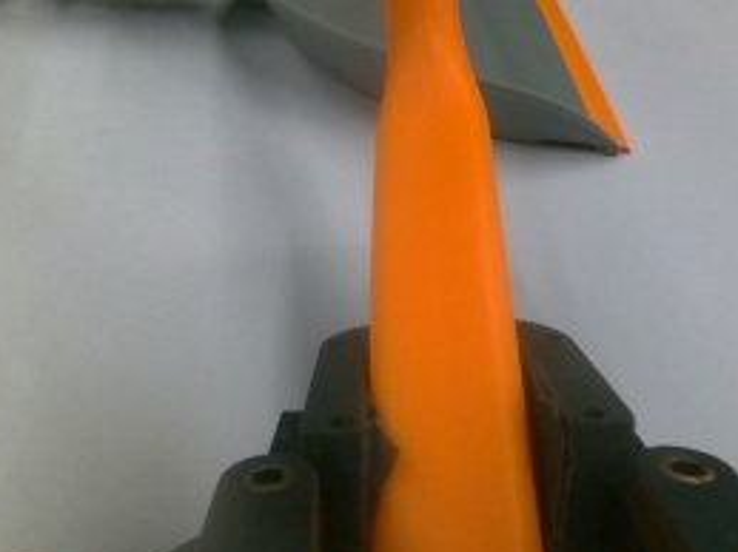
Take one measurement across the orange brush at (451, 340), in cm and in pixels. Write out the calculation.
True span ≈ 2.1 cm
Edge pixels: (371, 342), (516, 340)
Span in the image = √((516 − 371)² + (342 − 340)²) = 145 px
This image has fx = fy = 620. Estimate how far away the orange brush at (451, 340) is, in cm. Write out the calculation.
Depth = focal length × true span / span in the image = 620 × 2.1 / 145 = 9.0 cm
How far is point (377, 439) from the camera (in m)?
0.08
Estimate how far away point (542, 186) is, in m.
0.22
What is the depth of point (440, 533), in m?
0.07
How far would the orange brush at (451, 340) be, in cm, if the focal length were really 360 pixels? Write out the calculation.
Depth = focal length × true span / span in the image = 360 × 2.1 / 145 = 5.2 cm
